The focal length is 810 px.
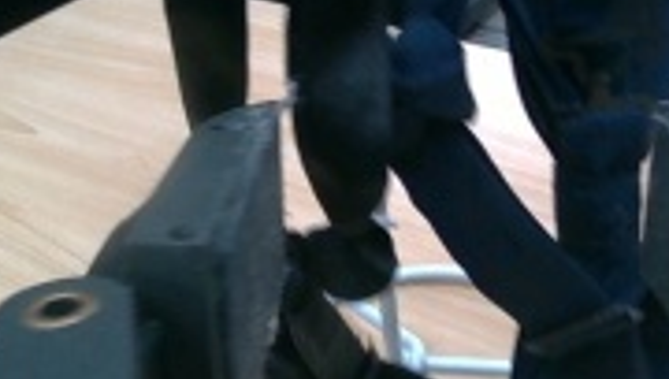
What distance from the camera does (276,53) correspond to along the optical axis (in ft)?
1.697

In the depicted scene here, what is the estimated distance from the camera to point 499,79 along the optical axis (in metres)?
0.461

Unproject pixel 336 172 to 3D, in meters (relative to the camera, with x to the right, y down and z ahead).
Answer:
(0.001, -0.003, 0.134)

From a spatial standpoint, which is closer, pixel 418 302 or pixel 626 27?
pixel 626 27

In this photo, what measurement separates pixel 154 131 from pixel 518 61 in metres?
0.329

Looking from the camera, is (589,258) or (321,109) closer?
(321,109)

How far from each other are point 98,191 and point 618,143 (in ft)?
1.037

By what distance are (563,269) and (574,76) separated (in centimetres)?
3.7

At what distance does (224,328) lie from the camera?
0.241ft

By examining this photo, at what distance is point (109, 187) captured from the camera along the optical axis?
0.420 metres

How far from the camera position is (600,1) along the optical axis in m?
0.139

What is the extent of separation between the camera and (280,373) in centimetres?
17.8

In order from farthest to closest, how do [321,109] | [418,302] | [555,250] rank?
1. [418,302]
2. [555,250]
3. [321,109]

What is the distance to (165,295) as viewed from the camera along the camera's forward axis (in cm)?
7.3

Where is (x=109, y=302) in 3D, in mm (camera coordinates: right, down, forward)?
(-18, 9, 70)

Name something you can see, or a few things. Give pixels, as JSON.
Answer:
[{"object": "navy bow tie", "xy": [566, 143]}, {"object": "black bow tie", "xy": [343, 221]}]

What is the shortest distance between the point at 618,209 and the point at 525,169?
0.764ft

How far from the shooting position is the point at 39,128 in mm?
477
